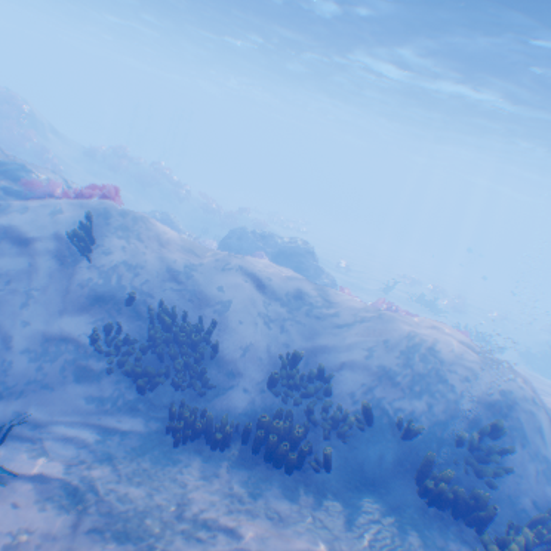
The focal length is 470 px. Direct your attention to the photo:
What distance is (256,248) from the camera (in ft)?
71.9

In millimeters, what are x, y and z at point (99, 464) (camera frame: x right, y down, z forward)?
(-2946, 3152, 7639)

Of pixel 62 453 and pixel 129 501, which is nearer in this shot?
pixel 129 501

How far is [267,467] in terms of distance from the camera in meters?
8.37

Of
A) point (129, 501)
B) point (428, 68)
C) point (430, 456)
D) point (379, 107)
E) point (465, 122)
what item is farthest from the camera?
point (379, 107)

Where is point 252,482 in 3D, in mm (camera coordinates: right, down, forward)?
(-418, 3487, 7905)

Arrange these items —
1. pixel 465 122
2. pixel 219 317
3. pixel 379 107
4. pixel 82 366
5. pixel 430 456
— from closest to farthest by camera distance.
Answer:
1. pixel 430 456
2. pixel 82 366
3. pixel 219 317
4. pixel 465 122
5. pixel 379 107

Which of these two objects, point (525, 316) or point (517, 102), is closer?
point (517, 102)

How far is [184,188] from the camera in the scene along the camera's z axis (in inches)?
1379

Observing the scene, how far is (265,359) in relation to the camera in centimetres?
1049

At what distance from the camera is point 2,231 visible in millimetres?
10852

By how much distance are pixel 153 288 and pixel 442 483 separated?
7122mm

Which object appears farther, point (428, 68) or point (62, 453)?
point (428, 68)

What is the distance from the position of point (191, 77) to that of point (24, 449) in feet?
223

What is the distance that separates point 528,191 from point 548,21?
192ft

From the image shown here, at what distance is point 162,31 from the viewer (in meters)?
40.4

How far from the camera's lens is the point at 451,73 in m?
25.6

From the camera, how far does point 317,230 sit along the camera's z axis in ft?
177

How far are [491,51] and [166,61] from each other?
47.8 m

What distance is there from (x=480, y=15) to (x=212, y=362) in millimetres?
15860

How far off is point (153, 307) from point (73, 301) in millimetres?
1750

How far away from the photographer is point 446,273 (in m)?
56.2

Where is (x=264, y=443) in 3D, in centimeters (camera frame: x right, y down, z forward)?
(-25, 319, 892)
